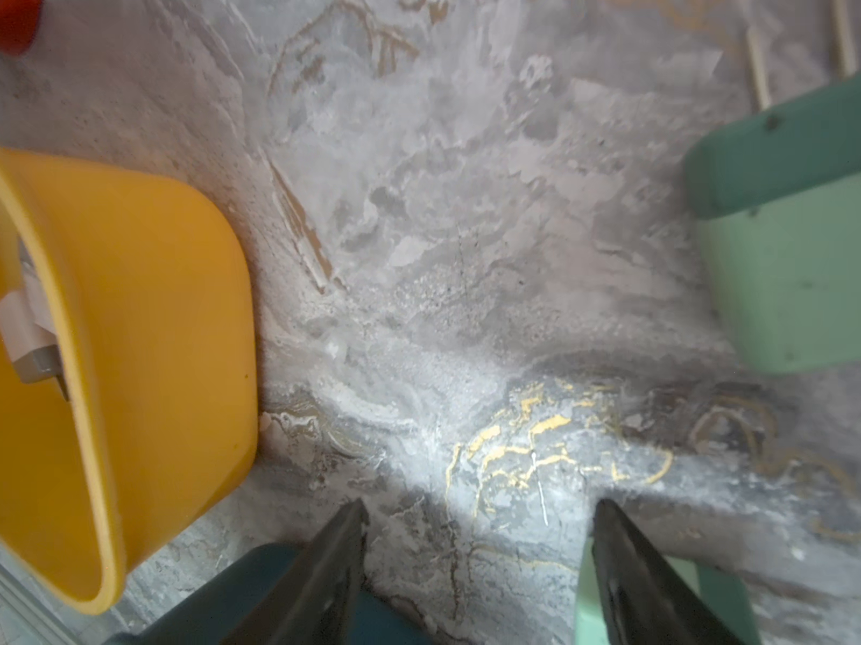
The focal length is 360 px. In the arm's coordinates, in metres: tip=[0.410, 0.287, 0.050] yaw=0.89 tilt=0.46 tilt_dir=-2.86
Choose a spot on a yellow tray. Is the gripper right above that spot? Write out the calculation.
Yellow tray: pixel (105, 471)
Where the gripper would land: (522, 456)
Error right in the image ≈ -0.109 m
Error up in the image ≈ 0.004 m
Image right, in the arm's axes = (cos(yaw), sin(yaw)) = (cos(0.89), sin(0.89)) = (0.629, 0.777)
Image up, in the arm's axes = (-sin(yaw), cos(yaw)) = (-0.777, 0.629)
Move = error right × image right + error up × image up = -0.109 × (0.629, 0.777) + 0.004 × (-0.777, 0.629) = (-0.072, -0.082) m
Goal = tip + move = (0.410, 0.287) + (-0.072, -0.082) = (0.338, 0.205) m
Length of the move = √((-0.072)² + (-0.082)²) = 0.109 m
Lined up (within 0.02 m)? 0.109 ≥ 0.02, so no
